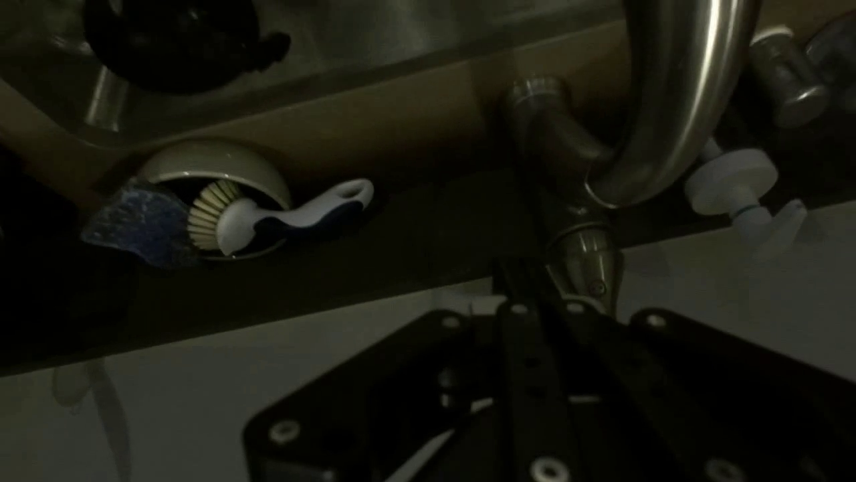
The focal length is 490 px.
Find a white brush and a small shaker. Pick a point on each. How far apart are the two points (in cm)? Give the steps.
White brush: pixel (227, 216), depth ≈ 40.0 cm
Small shaker: pixel (794, 89), depth ≈ 35.9 cm
Difference in the image plane ≈ 44.1 cm
Depth difference = 40.0 − 35.9 = 4.1 cm
Total distance = √(difference in the image plane² + depth difference²) = √(44.1² + 4.1²) = 44.3 cm
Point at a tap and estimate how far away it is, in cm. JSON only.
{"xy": [691, 34], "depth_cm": 15.9}
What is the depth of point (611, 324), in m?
0.123
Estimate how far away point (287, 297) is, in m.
0.473
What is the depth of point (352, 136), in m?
0.418
